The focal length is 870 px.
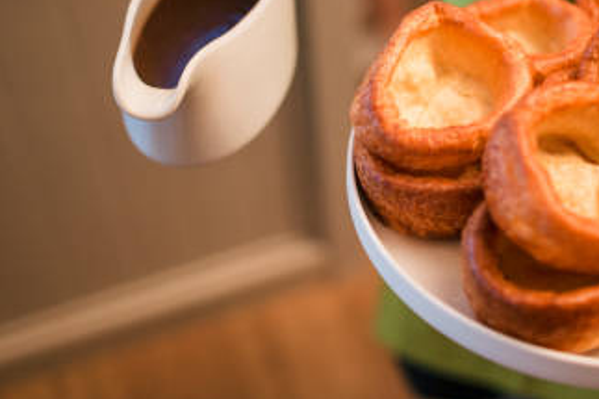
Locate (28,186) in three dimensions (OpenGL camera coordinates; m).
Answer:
(-0.44, 0.02, -1.49)

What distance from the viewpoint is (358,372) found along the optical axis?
1747 mm

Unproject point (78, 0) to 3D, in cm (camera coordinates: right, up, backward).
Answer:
(-31, 28, -127)

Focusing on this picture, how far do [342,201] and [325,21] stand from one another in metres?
0.41

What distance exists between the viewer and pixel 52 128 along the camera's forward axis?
142 centimetres

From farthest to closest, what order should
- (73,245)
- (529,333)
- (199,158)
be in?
(73,245) > (199,158) > (529,333)

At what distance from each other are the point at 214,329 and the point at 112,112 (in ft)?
1.98

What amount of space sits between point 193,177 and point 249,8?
93 centimetres

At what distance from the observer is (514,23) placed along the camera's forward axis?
64 cm

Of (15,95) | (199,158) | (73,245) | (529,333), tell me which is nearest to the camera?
(529,333)

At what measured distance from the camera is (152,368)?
1.80 meters

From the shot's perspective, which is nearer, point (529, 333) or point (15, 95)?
point (529, 333)

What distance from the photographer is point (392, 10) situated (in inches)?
78.6

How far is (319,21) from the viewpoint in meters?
1.39

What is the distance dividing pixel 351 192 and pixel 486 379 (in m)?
0.68

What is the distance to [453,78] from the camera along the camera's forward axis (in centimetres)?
60

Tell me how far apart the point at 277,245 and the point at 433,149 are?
128 centimetres

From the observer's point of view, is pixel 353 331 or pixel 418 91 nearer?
pixel 418 91

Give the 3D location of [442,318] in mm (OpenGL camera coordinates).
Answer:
(90, -75, -545)

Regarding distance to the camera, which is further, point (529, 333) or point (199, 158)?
point (199, 158)

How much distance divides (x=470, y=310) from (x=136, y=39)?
32 centimetres

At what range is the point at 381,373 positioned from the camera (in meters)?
1.74

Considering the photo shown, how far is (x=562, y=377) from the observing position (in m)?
0.53
